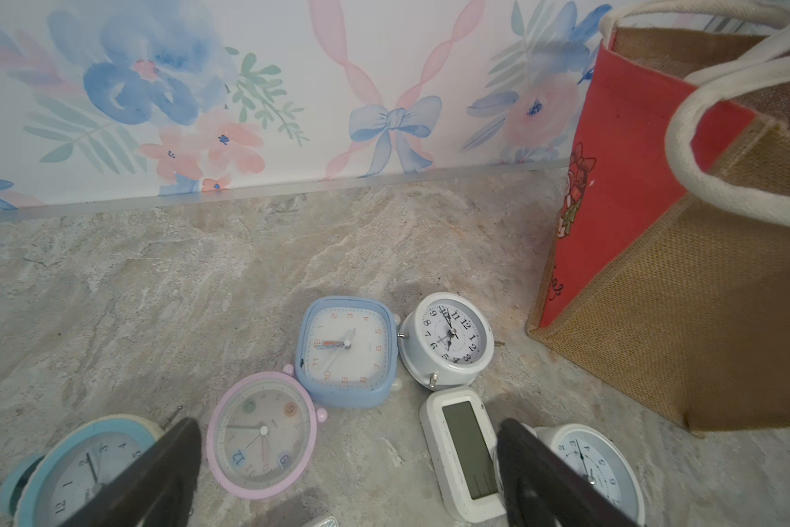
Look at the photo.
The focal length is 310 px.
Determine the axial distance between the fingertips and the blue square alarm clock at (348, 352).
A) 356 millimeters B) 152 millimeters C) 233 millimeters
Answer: B
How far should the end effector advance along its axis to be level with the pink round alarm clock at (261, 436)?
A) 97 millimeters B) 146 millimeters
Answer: A
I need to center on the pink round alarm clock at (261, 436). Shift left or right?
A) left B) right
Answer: A
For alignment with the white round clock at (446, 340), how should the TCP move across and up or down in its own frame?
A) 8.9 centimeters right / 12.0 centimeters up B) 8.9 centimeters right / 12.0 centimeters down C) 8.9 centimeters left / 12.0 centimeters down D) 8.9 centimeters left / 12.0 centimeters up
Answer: B
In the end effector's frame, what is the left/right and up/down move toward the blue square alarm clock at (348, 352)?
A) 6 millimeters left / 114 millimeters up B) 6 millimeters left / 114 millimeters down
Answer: B
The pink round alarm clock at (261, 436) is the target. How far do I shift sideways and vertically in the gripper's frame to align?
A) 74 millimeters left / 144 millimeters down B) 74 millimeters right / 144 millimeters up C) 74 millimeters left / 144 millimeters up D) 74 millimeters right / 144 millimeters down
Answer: A
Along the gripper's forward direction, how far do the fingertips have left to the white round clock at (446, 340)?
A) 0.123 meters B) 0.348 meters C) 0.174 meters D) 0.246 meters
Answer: C
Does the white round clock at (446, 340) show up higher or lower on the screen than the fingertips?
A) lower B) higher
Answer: B
